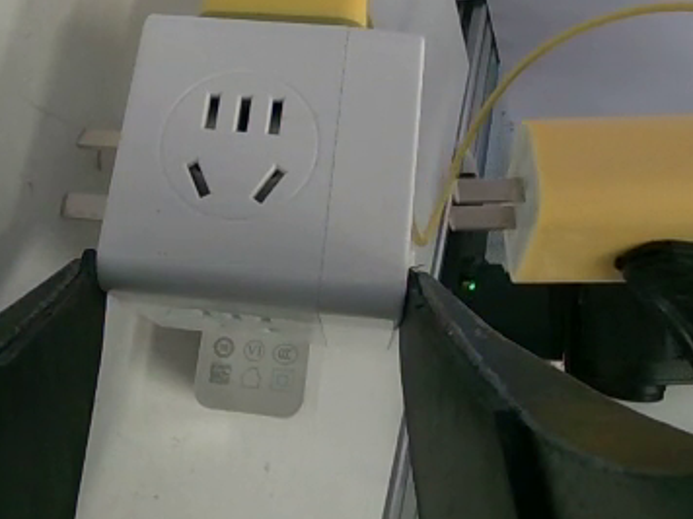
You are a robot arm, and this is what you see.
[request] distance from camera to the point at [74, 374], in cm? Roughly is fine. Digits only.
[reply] 12
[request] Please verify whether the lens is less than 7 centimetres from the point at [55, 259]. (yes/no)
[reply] No.
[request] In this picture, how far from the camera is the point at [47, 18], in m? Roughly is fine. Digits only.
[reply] 0.17
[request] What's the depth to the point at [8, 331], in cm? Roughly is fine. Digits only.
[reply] 10
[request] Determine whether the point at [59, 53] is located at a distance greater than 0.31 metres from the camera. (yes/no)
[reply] No.
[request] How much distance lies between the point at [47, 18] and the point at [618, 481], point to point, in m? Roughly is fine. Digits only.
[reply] 0.16
